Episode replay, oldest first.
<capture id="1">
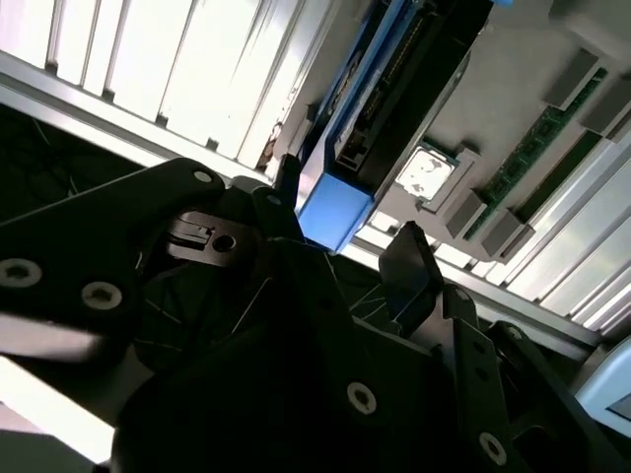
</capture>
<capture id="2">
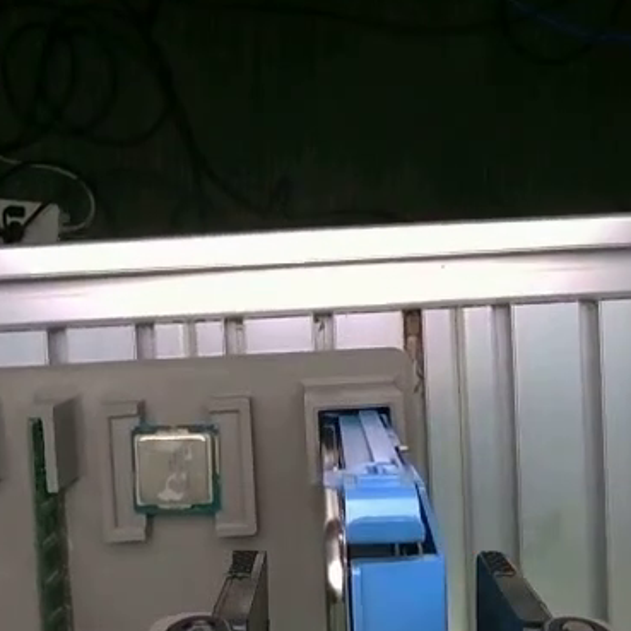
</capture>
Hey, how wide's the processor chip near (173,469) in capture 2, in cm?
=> 3.4 cm
